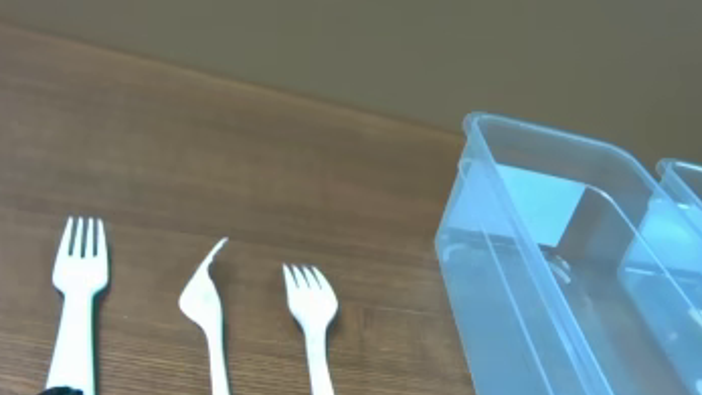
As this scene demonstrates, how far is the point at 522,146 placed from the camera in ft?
1.46

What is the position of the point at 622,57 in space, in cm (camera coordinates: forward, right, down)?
(61.3, 26.3, -13.5)

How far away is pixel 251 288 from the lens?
0.38m

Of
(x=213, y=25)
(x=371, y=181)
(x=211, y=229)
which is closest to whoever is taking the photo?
(x=211, y=229)

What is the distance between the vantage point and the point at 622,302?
47.1cm

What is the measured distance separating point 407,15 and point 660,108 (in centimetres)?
27.9

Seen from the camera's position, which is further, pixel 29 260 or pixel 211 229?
pixel 211 229

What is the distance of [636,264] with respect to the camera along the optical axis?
0.45m

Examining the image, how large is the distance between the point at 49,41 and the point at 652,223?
506 millimetres

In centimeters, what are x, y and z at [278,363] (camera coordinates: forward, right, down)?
(34.1, -3.6, 8.5)

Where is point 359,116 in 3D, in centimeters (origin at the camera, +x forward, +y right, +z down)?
(62.5, 0.9, -7.7)

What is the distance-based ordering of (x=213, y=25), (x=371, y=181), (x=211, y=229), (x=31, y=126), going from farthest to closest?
(x=213, y=25) → (x=371, y=181) → (x=31, y=126) → (x=211, y=229)

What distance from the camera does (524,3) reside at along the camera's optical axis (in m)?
0.58

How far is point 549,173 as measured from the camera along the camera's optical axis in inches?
18.00

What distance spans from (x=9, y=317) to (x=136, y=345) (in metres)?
0.06

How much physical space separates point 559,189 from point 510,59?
0.637 feet

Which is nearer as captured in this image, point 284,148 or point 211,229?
point 211,229

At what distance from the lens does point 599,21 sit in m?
0.59

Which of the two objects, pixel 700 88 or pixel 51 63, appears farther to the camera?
pixel 700 88

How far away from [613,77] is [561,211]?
22.1 cm

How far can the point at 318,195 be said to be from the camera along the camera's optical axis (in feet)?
1.59

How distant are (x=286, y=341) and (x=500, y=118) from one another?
0.662 feet

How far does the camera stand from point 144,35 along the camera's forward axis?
598mm
